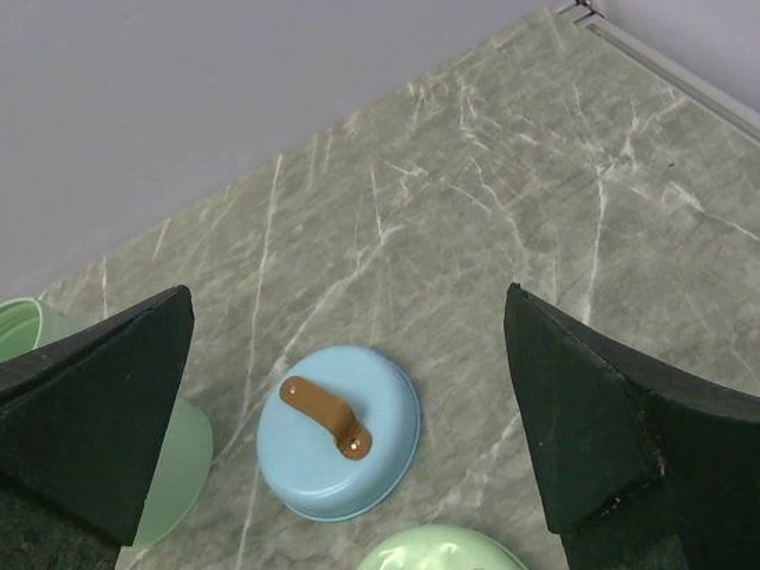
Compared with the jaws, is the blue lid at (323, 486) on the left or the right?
Left.

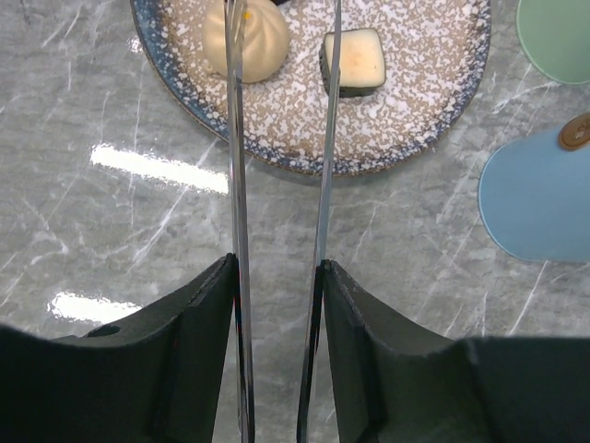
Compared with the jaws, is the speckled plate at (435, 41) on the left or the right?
Right.

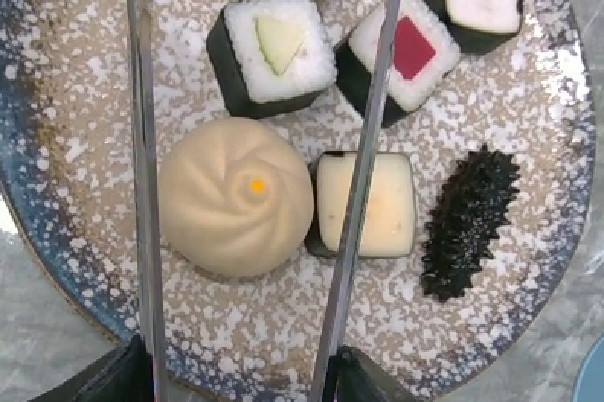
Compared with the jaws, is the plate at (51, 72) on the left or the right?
Left.

